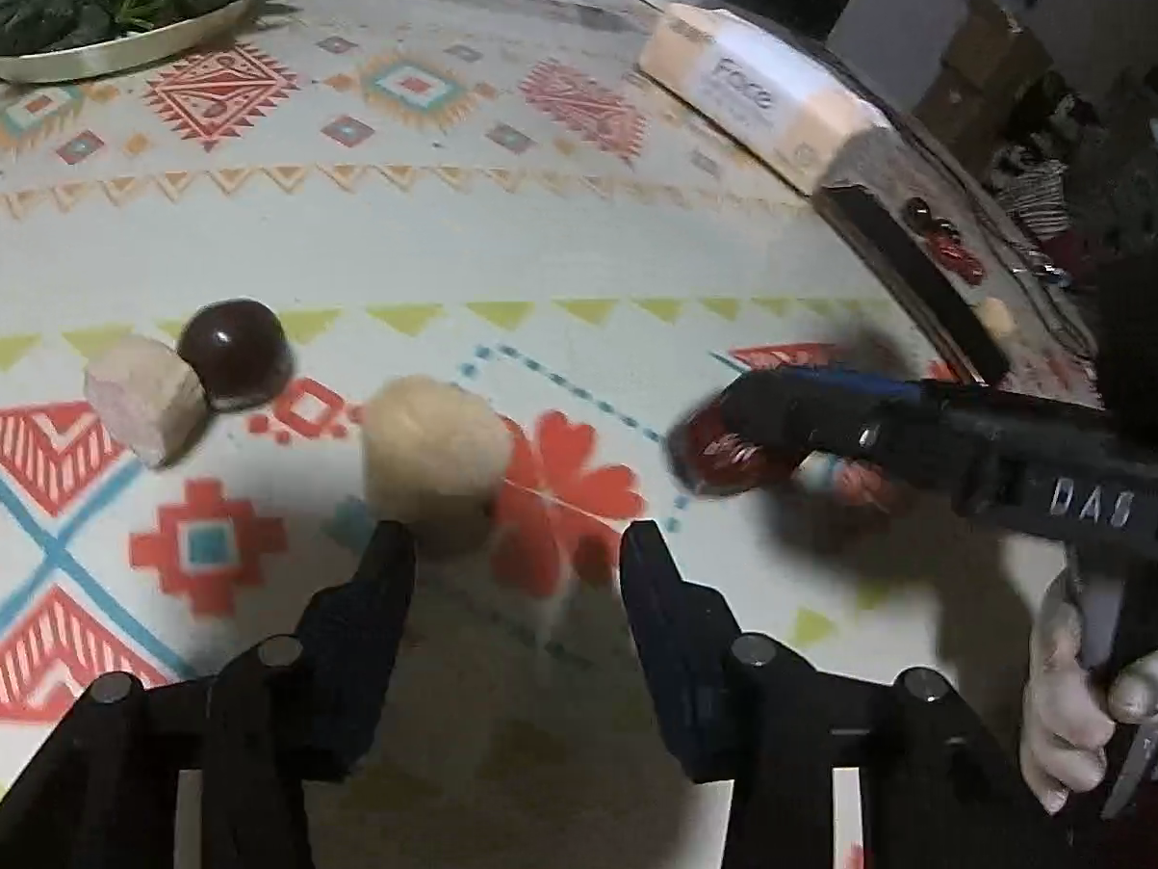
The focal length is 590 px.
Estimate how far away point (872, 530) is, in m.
0.18
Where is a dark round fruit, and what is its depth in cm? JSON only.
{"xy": [234, 349], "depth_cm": 12.1}
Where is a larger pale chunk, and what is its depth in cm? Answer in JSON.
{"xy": [436, 450], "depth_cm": 12.1}
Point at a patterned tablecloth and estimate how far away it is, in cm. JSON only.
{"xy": [424, 233], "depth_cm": 19.4}
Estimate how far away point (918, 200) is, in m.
0.35
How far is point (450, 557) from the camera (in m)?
0.13
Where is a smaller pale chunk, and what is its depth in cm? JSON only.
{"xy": [147, 397], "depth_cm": 10.6}
